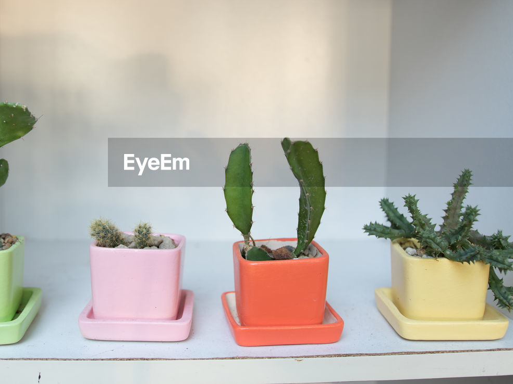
What distance is the orange ceramic pot at (281, 289) from the camera at (m)? Reply in plain English.
Close to 0.346 meters.
Point (502, 141) vs the pink saucer at (140, 324), which is nearer the lens? Reply in plain English.
The pink saucer at (140, 324), it seems.
Tell me how much more distant point (483, 54) is than point (424, 304). Answer in m. Reply in plain English.
By about 0.073 meters.
